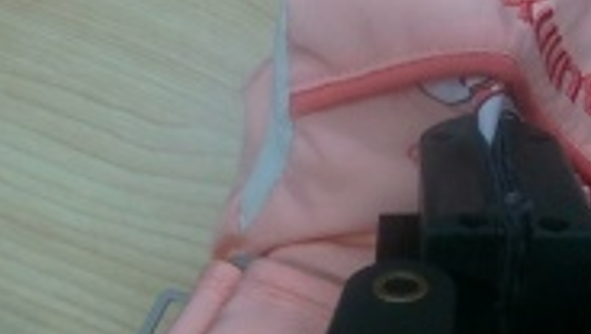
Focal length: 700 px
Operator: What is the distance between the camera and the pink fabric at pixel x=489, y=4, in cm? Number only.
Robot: 11.2
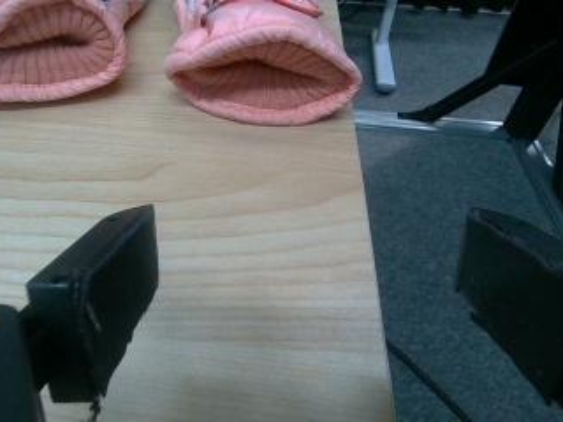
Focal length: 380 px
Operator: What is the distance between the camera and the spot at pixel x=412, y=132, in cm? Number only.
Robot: 125.8
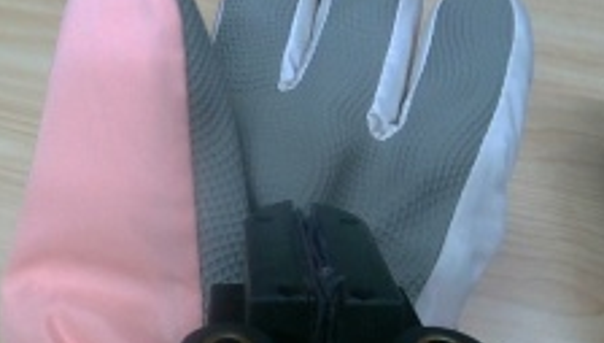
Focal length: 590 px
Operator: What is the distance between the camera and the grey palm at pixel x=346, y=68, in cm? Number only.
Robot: 16.3
